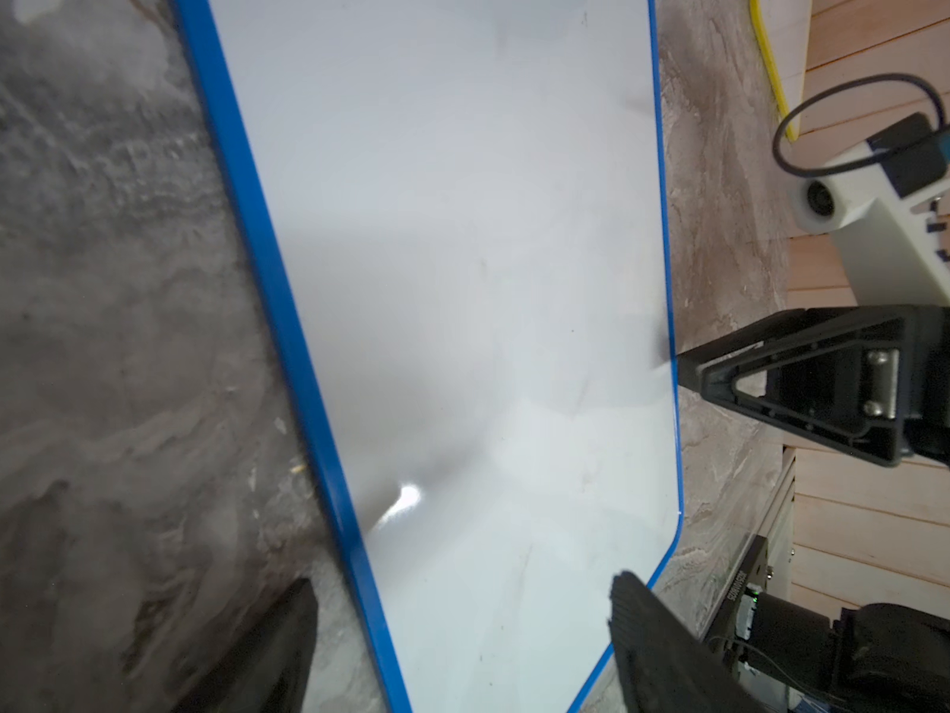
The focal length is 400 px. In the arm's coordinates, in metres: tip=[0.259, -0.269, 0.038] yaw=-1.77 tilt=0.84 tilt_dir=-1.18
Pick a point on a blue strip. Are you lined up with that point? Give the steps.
Blue strip: pixel (198, 28)
Spot straight below the gripper: (401, 550)
Error right in the image ≈ -0.047 m
Error up in the image ≈ 0.112 m
Image right, in the arm's axes = (cos(yaw), sin(yaw)) = (cos(-1.77), sin(-1.77)) = (-0.198, -0.980)
Image up, in the arm's axes = (-sin(yaw), cos(yaw)) = (0.980, -0.198)
Move = error right · image right + error up · image up = -0.047 · (-0.198, -0.980) + 0.112 · (0.980, -0.198) = (0.119, 0.024) m
New position = tip + move = (0.259, -0.269) + (0.119, 0.024) = (0.378, -0.245) m
Length of the move = √(0.119² + 0.024²) = 0.121 m
Lined up (within 0.02 m)? 0.121 ≥ 0.02, so no
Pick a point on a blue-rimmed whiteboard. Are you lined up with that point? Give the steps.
Blue-rimmed whiteboard: pixel (440, 137)
Spot straight below the gripper: (401, 550)
Error right in the image ≈ 0.011 m
Error up in the image ≈ 0.110 m
Image right, in the arm's axes = (cos(yaw), sin(yaw)) = (cos(-1.77), sin(-1.77)) = (-0.198, -0.980)
Image up, in the arm's axes = (-sin(yaw), cos(yaw)) = (0.980, -0.198)
Move = error right · image right + error up · image up = 0.011 · (-0.198, -0.980) + 0.110 · (0.980, -0.198) = (0.106, -0.033) m
New position = tip + move = (0.259, -0.269) + (0.106, -0.033) = (0.365, -0.302) m
Length of the move = √(0.106² + (-0.033)²) = 0.111 m
Lined up (within 0.02 m)? 0.111 ≥ 0.02, so no
